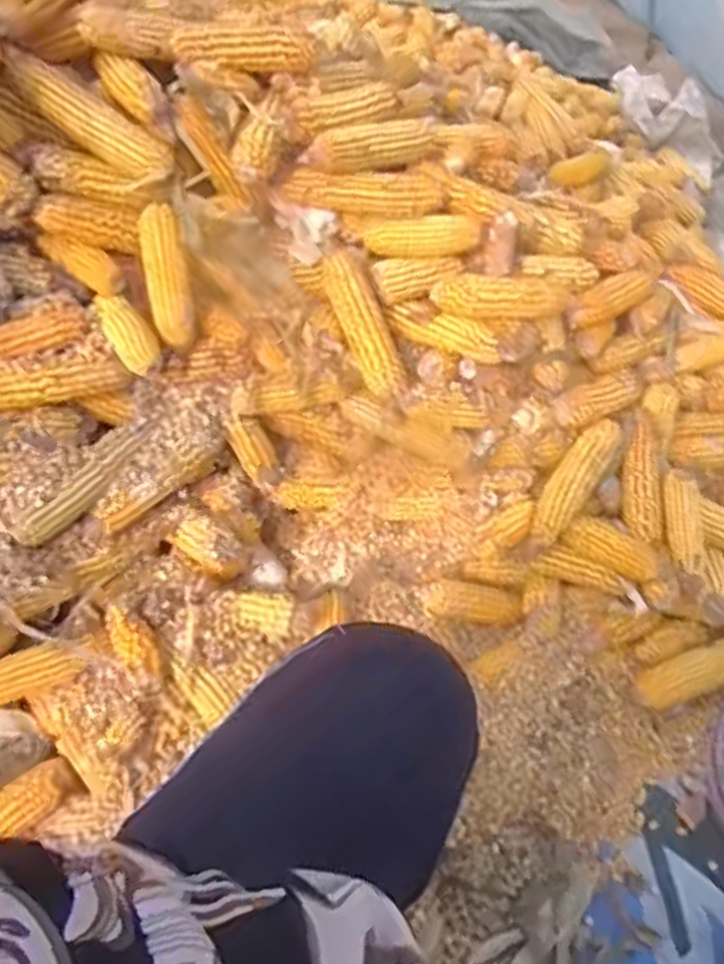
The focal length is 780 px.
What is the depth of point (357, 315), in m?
0.878
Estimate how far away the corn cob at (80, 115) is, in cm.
81.6
